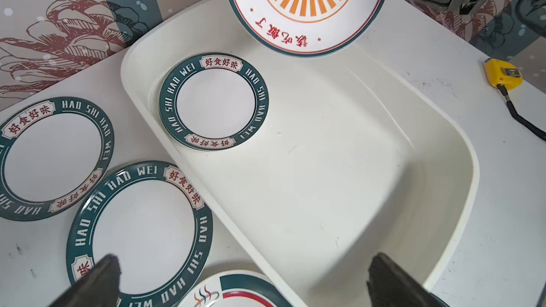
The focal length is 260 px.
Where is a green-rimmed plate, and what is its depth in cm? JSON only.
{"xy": [142, 220], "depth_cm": 34.9}
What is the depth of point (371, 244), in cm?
35.8
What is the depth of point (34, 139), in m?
0.39
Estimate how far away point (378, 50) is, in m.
0.54
